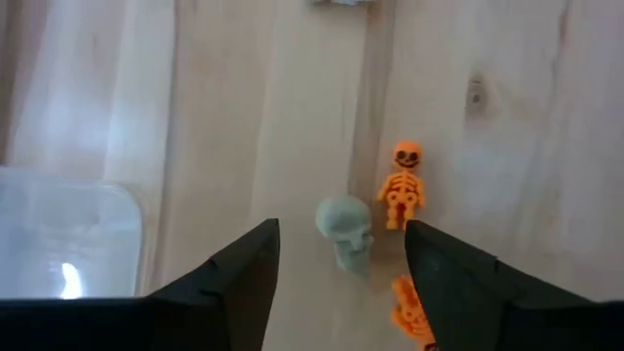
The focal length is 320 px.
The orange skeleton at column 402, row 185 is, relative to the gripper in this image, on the right.
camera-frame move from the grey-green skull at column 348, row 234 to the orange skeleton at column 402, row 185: 2.0 centimeters right, 1.9 centimeters up and 0.1 centimeters back
